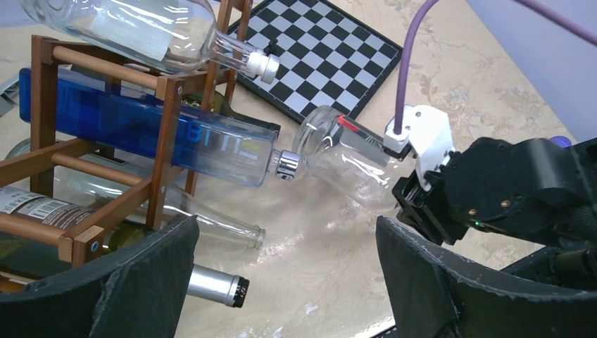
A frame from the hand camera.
Which side would I find the blue bottle seen at (224,149) on relative to my fingers, left or right?
left

How far is the blue bottle seen at (224,149) beyond where the jaws currently end, along the gripper axis, in millimeters? Number only.
162

Figure out the distance from the fingertips to the silver cap seen at (288,160). Measure in millimeters. Number only.
206

Compared with the jaws, is the rack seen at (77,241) on the left or the right?
left

